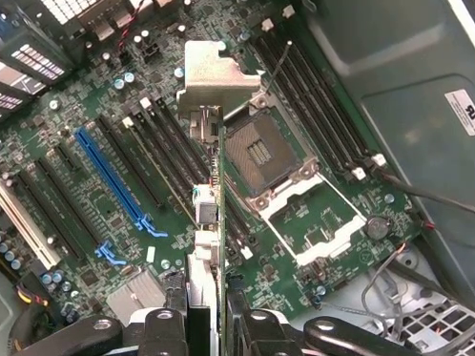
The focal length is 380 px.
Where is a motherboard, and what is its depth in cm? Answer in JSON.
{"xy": [85, 178], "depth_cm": 31.8}
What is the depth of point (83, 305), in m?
0.326
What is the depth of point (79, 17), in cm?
27.5
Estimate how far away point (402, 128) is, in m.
0.284
